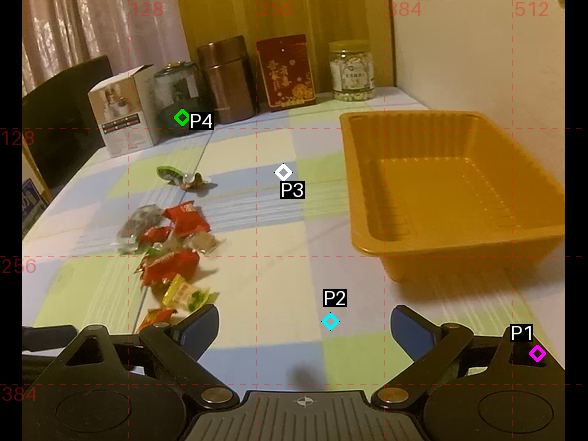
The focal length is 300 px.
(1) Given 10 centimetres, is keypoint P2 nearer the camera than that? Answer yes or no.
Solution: No
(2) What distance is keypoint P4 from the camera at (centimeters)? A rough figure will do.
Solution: 62 centimetres
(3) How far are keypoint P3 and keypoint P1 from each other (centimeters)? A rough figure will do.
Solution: 38 centimetres
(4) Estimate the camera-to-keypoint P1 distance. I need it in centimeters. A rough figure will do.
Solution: 6 centimetres
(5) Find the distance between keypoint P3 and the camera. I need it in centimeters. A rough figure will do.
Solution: 42 centimetres
